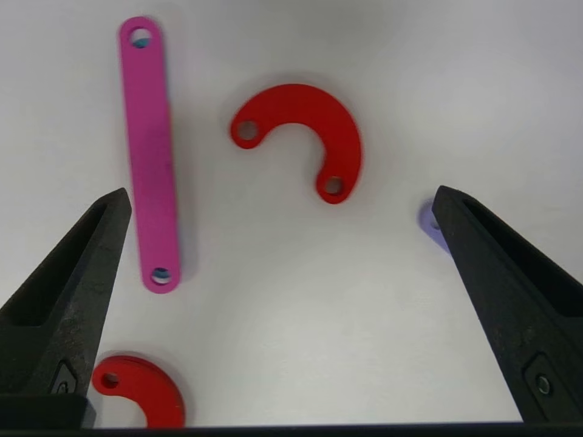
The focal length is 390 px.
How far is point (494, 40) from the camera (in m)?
0.191
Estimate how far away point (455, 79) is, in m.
0.193
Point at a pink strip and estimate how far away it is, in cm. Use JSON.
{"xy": [147, 111], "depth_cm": 18.6}
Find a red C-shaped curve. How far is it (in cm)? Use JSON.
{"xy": [293, 102], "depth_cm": 18.6}
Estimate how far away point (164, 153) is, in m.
0.188
